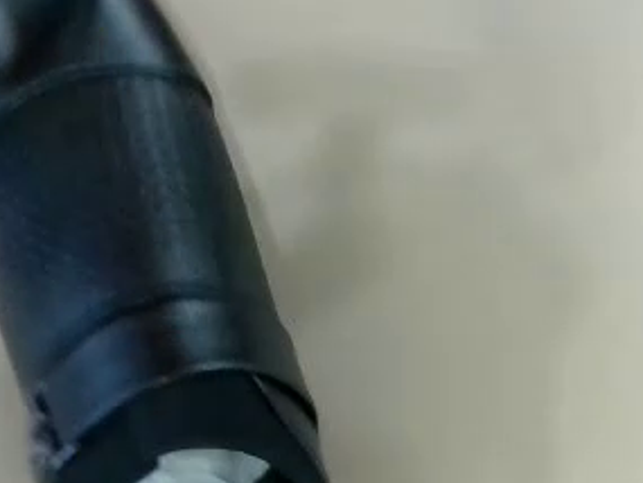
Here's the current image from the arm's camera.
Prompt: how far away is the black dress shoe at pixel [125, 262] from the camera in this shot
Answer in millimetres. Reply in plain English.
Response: The black dress shoe at pixel [125, 262] is at a depth of 207 millimetres.

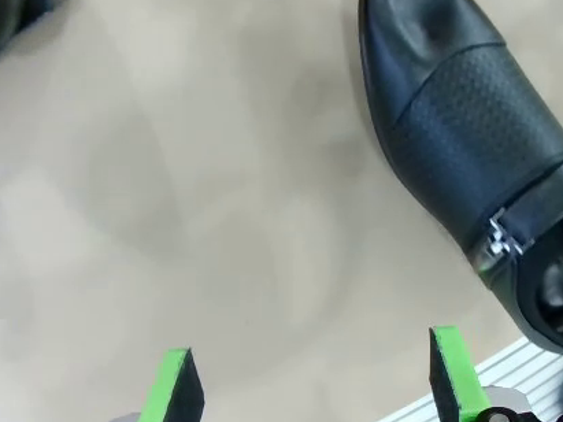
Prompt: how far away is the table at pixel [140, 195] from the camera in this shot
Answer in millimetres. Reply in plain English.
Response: The table at pixel [140, 195] is at a depth of 311 millimetres.

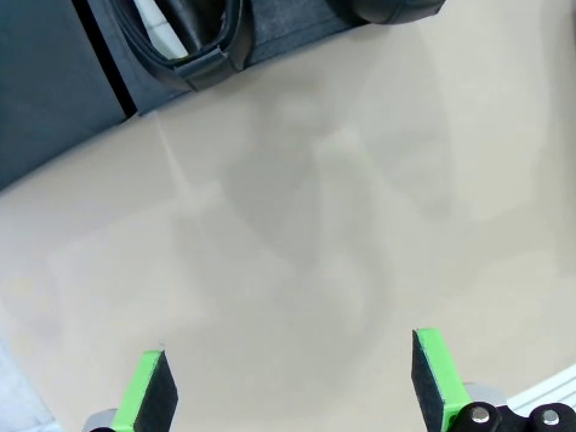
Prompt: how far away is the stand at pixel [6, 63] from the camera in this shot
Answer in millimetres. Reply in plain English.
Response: The stand at pixel [6, 63] is at a depth of 258 millimetres.

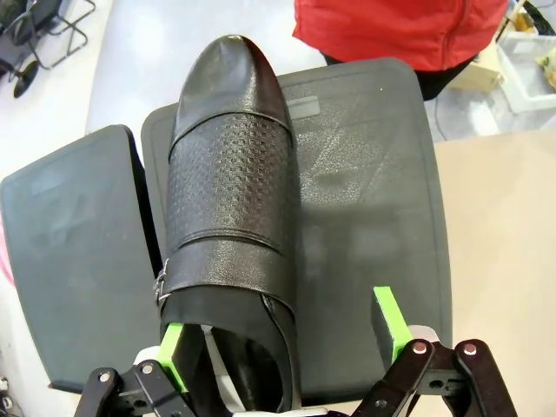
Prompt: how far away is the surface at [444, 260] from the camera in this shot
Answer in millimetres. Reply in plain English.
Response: The surface at [444, 260] is at a depth of 204 millimetres.

